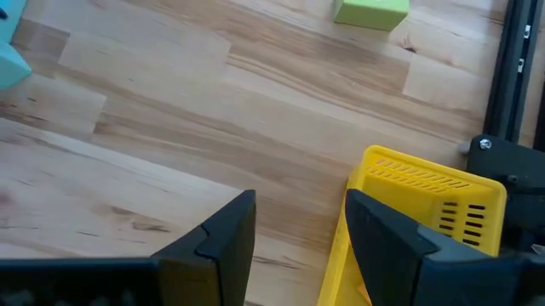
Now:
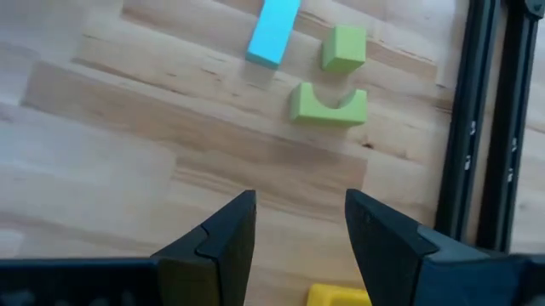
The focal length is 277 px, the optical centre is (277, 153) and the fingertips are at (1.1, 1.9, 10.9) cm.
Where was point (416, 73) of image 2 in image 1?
out of view
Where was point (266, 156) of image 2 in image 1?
[311, 51]
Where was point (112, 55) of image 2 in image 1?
out of view
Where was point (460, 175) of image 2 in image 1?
[511, 78]
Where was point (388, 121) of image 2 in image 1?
[432, 27]
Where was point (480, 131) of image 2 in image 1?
[536, 39]
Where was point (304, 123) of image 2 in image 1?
[346, 23]
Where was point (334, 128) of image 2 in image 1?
[375, 30]
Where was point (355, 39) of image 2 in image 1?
out of view
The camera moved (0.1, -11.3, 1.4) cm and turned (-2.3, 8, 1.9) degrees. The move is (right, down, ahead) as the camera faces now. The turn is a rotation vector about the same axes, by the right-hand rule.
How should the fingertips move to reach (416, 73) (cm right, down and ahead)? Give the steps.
Same point in image 1: out of view, so can't triangulate
Depth by eye ~ 29.2 cm
Right of the camera ~ 14.8 cm
Down from the camera ~ -8.6 cm
From the fingertips = (right, down, depth) - fingertips = (14.8, -8.6, 29.2) - (1.1, 1.9, 10.9) = (13.7, -10.5, 18.3) cm
Between the fingers? no
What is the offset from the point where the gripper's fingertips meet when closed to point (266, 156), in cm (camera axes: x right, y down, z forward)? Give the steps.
Same point in image 1: (311, 51)
Lens distortion: small
Without the rotation = (311, 51) rotated by (2.3, -8, -1.9) degrees = (269, 38)
Shift in y = 38 - 156 = -118 px
Pixels from centre = 38 - 153 = -115 px
Depth = (focal length * move down - pixels from centre * move ahead) / shift = (277 * (-11.3) - (-115) * 1.4) / (-118) = (-3130.1 - (-161)) / (-118) = -2969.1 / (-118) = 25.2 cm
Right of the camera = (x - centre x) * depth / focal length = (266 - 277) * 25.2 / 277 = -1.0 cm
Down from the camera = (y - centre y) * depth / focal length = (156 - 153) * 25.2 / 277 = 0.3 cm
From the fingertips = (right, down, depth) - fingertips = (-1.0, 0.3, 25.2) - (1.1, 1.9, 10.9) = (-2.1, -1.6, 14.3) cm
Between the fingers? no
